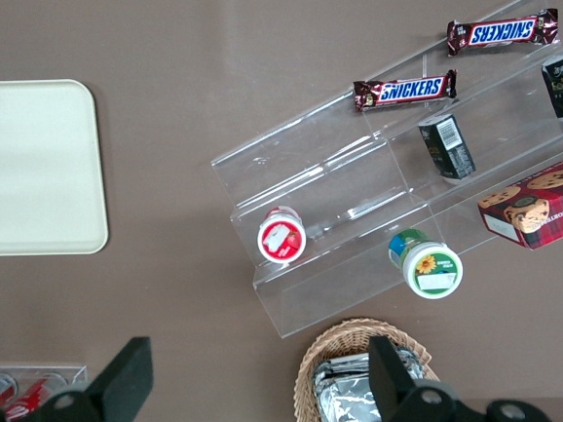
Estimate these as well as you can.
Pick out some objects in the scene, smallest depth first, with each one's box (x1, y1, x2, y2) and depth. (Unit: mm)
1. white tub with green label: [389, 229, 463, 299]; 353 mm
2. white jar with red lid: [257, 206, 307, 264]; 409 mm
3. small black box: [419, 115, 475, 179]; 425 mm
4. brown candy bar: [354, 69, 457, 111]; 503 mm

